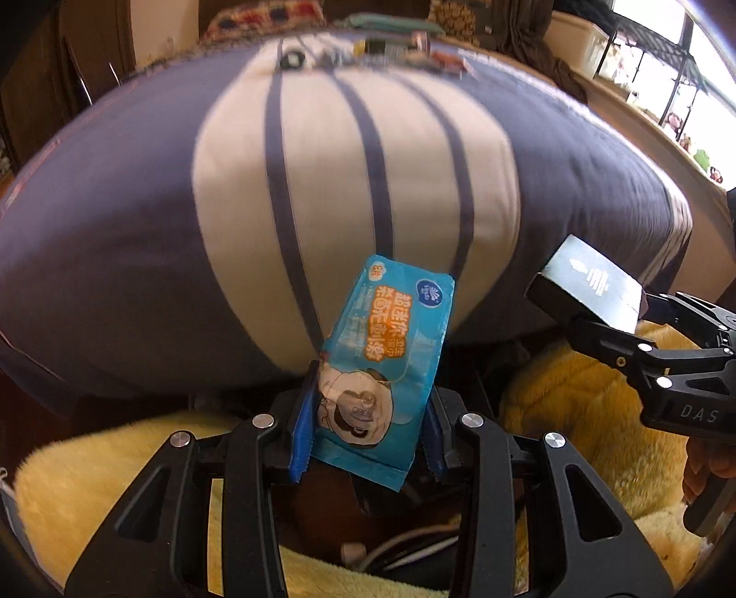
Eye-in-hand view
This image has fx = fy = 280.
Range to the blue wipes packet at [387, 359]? Approximately 9.6cm.
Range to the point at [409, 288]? Approximately 11.1cm.
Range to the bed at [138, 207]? Approximately 11.4cm.
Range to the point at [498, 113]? Approximately 16.9cm.
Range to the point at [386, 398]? Approximately 9.1cm.
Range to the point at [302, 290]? Approximately 17.0cm.
